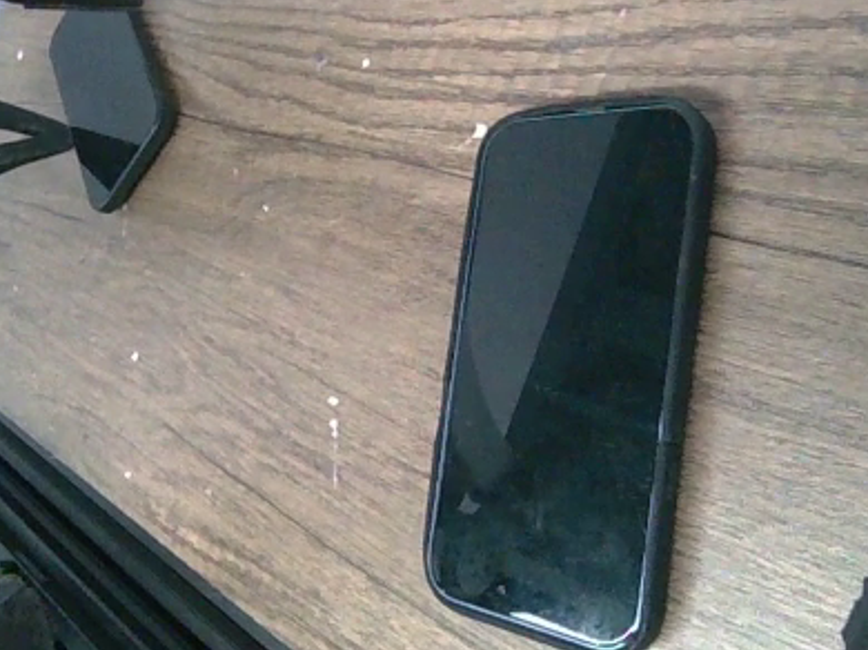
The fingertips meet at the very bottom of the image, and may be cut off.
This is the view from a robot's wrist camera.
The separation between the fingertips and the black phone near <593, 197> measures 171 mm.
